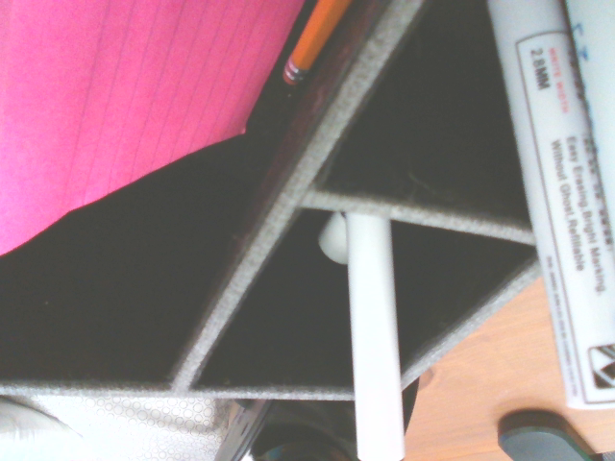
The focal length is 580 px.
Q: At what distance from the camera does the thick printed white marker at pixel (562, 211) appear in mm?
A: It's 129 millimeters away.
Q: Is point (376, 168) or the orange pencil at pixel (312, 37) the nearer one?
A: The nearer one is point (376, 168).
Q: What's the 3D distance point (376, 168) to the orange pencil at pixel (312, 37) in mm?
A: It's about 62 millimeters.
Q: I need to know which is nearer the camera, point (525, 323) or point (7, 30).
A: point (7, 30)
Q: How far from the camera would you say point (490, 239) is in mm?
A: I'd say 175 millimeters.
